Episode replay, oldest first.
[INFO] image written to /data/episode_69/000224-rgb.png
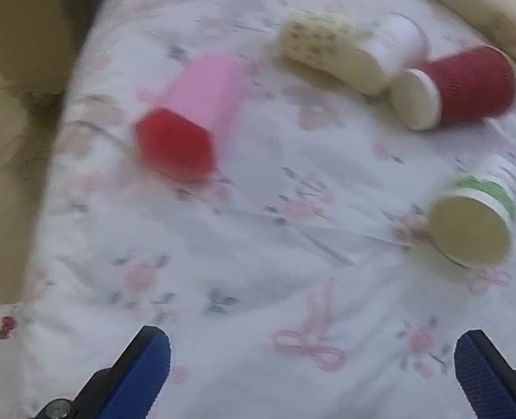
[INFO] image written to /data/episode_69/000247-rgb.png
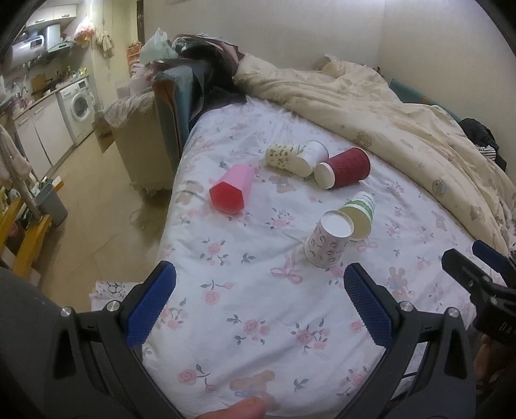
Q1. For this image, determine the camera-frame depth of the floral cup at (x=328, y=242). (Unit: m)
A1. 0.262 meters

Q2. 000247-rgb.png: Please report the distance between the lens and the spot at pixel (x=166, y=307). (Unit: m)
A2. 0.206 meters

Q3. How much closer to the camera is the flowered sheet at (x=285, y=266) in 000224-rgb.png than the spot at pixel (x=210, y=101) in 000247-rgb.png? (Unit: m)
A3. 0.501 meters

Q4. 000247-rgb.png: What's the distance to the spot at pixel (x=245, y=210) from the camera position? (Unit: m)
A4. 0.365 meters

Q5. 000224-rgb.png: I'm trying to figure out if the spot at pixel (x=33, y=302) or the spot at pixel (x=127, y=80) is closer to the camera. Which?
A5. the spot at pixel (x=33, y=302)

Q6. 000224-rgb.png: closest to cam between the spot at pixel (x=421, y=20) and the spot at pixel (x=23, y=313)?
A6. the spot at pixel (x=23, y=313)

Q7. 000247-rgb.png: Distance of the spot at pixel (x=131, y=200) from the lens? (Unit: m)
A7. 0.992 meters

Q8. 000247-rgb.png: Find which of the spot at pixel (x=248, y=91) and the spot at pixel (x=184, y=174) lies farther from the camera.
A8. the spot at pixel (x=248, y=91)

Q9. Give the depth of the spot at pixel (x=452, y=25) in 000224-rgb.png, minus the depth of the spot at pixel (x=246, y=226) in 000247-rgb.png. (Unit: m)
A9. 0.100 meters

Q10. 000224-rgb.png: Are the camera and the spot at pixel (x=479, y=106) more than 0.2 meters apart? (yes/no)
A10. yes

